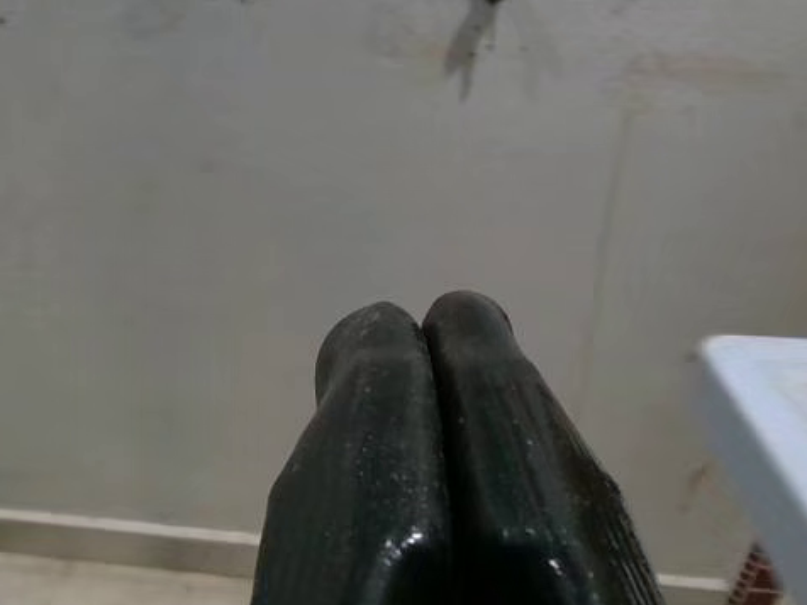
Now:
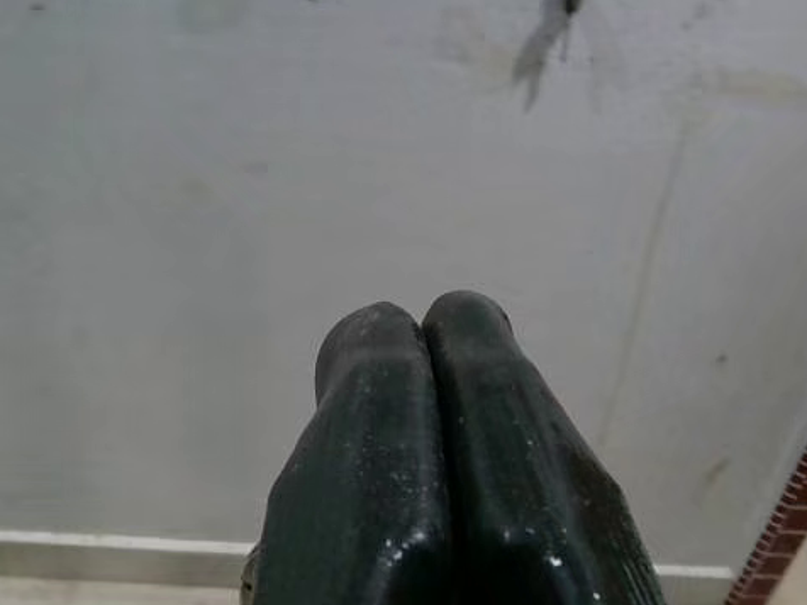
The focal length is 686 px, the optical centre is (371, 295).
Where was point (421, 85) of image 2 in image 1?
[355, 81]
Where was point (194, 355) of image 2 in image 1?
[163, 345]
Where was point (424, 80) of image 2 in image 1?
[358, 75]
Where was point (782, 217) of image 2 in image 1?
[744, 206]
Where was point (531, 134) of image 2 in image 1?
[469, 126]
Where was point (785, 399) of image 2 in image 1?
hidden
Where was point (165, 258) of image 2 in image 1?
[131, 253]
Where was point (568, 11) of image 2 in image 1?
[492, 0]
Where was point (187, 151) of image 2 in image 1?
[145, 151]
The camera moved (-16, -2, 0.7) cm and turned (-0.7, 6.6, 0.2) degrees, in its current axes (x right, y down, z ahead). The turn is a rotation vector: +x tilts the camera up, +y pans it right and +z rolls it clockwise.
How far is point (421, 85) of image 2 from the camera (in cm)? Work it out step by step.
Match in image 1: (355, 81)
Lens distortion: small
Without the rotation = (355, 81) rotated by (0.7, -6.6, -0.2) degrees = (274, 70)
Disparity in x = 274 - 421 = -147 px
Pixels from centre = 274 - 371 = -97 px
Depth = (focal length * move right - pixels from centre * move ahead) / disparity = (686 * (-16) - (-97) * 0.7) / (-147) = (-10976 - (-67.9)) / (-147) = -10908.1 / (-147) = 74.2 cm
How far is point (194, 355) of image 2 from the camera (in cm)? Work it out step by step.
Match in image 1: (163, 345)
Lens distortion: small
Without the rotation = (163, 345) rotated by (0.7, -6.6, -0.2) degrees = (74, 339)
Disparity in x = 74 - 194 = -120 px
Pixels from centre = 74 - 371 = -297 px
Depth = (focal length * move right - pixels from centre * move ahead) / disparity = (686 * (-16) - (-297) * 0.7) / (-120) = (-10976 - (-207.9)) / (-120) = -10768.1 / (-120) = 89.7 cm
